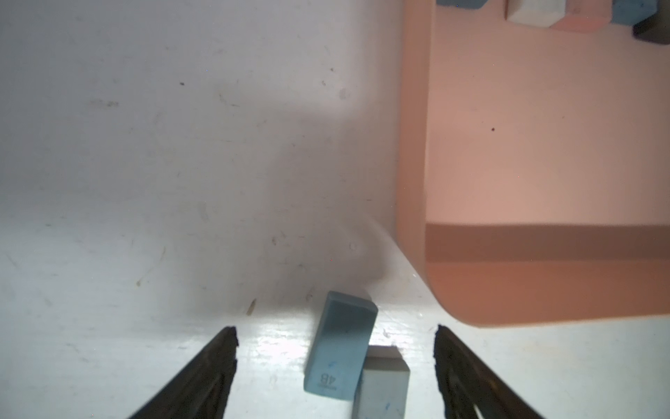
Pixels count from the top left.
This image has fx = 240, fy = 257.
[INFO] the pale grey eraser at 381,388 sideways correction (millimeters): 24 to the right
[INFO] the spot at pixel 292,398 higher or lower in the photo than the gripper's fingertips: lower
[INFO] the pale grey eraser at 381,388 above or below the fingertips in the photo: below
